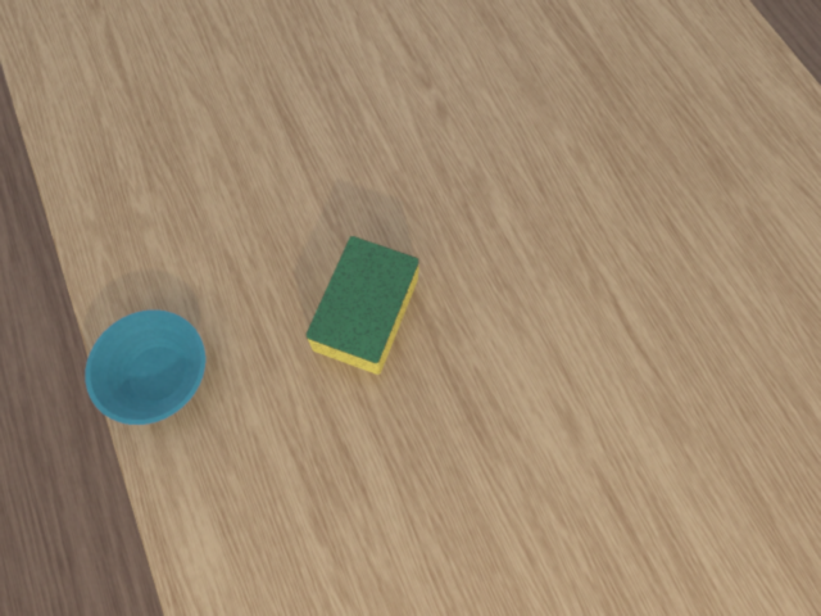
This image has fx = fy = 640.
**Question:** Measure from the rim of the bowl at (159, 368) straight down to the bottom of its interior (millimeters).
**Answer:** 23

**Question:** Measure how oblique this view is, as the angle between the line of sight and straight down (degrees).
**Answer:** 20

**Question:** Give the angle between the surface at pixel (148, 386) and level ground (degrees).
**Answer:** 0

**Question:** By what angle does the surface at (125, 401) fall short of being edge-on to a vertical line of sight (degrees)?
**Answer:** 41

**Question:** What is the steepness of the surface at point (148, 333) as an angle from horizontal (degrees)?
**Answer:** 49

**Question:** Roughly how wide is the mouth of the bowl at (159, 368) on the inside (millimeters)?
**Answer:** 82

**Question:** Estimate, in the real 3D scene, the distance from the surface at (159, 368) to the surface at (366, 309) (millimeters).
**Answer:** 171

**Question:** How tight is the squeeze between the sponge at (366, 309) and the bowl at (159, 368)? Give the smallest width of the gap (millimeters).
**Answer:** 78

